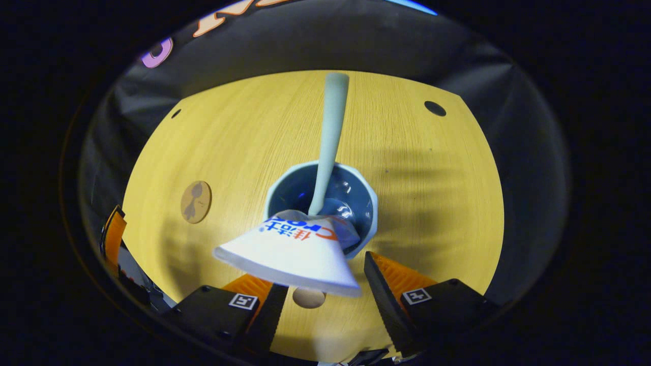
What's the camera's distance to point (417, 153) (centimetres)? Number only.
22.3
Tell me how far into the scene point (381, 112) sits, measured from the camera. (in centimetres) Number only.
26.1
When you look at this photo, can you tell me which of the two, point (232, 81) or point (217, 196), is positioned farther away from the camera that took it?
point (232, 81)
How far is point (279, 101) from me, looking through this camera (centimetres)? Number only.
29.7
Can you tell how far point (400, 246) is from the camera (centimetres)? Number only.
17.8
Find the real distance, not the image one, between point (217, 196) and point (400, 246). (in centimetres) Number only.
28.3
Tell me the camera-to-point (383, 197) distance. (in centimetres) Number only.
20.3
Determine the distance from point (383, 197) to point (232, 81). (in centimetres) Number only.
62.7
